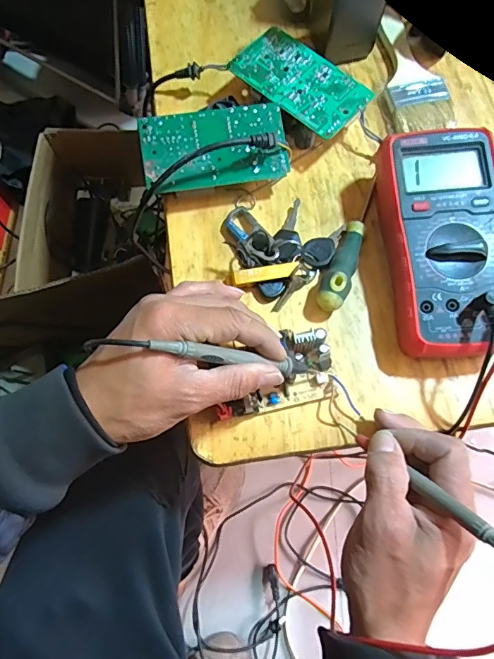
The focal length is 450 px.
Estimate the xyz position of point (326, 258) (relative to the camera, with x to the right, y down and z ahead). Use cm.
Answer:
(6.8, -6.1, 38.6)

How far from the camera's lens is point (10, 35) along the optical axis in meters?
1.11

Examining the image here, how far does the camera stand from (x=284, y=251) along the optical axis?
1.268ft

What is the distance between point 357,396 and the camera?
0.36m

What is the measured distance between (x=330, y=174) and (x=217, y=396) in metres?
0.25

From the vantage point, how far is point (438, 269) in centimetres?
34.3

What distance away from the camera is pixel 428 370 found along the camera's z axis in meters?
0.36

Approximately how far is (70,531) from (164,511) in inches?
3.05

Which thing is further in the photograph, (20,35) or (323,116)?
(20,35)

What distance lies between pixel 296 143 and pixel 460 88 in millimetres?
177

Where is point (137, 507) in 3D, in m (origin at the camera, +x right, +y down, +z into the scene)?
(-0.094, 0.152, 0.385)

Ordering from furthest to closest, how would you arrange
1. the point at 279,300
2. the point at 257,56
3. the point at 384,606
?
the point at 257,56 > the point at 279,300 > the point at 384,606

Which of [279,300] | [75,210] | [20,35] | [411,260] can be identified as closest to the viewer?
[411,260]

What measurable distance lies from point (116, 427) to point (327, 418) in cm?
16.2

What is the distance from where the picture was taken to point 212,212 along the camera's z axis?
408 millimetres

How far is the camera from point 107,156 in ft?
3.08

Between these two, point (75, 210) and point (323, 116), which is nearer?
point (323, 116)

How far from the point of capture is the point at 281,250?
0.39 m

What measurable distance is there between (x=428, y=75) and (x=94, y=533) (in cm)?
51.5

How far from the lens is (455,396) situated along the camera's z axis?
0.35 metres

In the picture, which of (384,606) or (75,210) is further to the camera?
(75,210)

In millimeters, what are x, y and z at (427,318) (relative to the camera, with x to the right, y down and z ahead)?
(134, -8, 336)

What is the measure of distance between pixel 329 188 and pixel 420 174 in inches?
3.26
